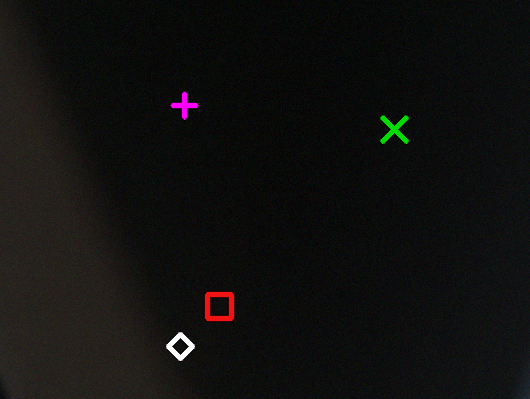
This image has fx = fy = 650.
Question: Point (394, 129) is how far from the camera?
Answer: Around 54 millimetres

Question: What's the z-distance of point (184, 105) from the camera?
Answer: Around 54 millimetres

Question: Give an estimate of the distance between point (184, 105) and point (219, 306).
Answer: Around 19 millimetres

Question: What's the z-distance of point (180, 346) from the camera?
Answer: Around 62 millimetres

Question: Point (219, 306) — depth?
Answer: Around 60 millimetres

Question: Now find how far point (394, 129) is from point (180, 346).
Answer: Around 28 millimetres

